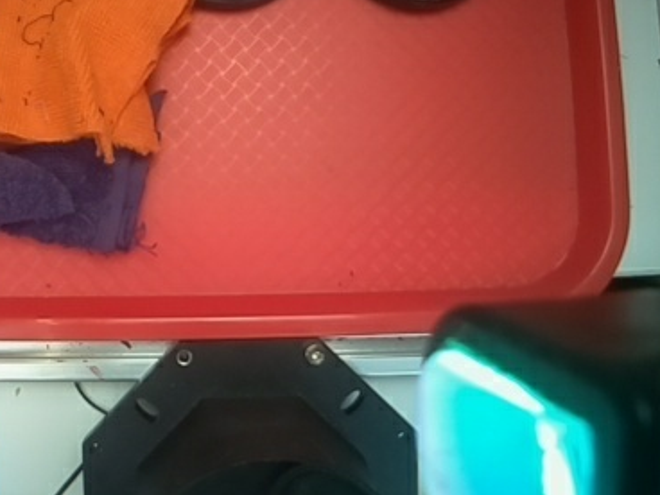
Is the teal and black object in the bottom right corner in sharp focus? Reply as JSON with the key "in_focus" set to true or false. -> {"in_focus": false}
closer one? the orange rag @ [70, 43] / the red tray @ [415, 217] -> That would be the orange rag.
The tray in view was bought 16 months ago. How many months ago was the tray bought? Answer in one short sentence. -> The tray was bought 16 months ago.
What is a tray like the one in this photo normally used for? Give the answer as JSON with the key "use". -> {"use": "carrying or holding food and other items"}
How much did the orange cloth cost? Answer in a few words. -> Can't tell from the photo.
